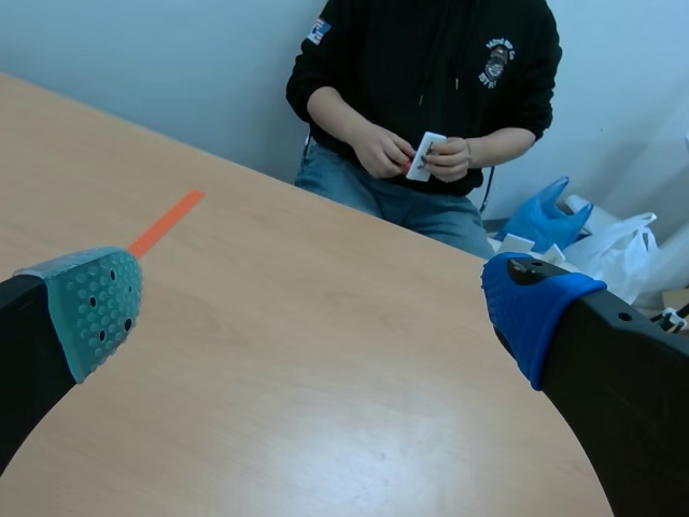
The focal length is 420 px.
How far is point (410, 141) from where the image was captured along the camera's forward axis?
34.34 inches

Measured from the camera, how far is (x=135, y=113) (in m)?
1.010

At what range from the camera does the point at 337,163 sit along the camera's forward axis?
3.061ft

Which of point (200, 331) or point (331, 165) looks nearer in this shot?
point (200, 331)

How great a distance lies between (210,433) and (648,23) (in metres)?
1.934

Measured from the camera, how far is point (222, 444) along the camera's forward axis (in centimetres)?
34.8

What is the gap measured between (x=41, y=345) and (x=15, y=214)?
0.496 m

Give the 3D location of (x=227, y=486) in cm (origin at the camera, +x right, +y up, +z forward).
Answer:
(-9.7, -18.1, 32.7)

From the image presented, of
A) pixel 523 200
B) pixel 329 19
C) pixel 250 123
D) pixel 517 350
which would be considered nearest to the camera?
pixel 517 350

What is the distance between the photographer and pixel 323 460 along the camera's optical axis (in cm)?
36.0

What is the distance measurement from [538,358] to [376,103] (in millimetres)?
819

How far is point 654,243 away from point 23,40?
197.9 cm

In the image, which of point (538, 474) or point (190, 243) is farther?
point (190, 243)

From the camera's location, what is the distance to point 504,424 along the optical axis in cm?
43.1

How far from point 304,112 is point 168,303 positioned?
0.625 meters

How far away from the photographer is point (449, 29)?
2.483 ft

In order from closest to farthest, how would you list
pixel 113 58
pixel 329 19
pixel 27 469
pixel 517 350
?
pixel 517 350, pixel 27 469, pixel 329 19, pixel 113 58

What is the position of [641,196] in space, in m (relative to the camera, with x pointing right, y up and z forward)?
(1.515, 0.312, 2.176)

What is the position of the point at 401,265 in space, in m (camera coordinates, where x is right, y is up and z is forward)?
(0.067, -0.013, 0.570)

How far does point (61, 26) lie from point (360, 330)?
36.62 inches

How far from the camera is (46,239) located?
17.73 inches

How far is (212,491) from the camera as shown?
0.322m

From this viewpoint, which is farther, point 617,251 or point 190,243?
point 617,251
